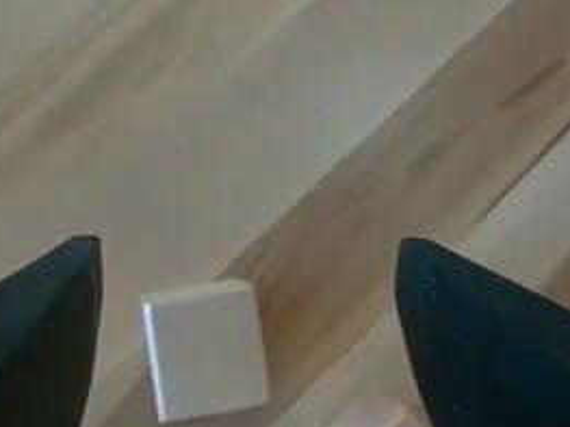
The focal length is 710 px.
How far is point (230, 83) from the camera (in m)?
0.222
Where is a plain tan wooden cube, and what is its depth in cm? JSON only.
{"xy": [204, 343], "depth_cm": 21.1}
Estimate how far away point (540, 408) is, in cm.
7.0
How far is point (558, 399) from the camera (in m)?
0.067
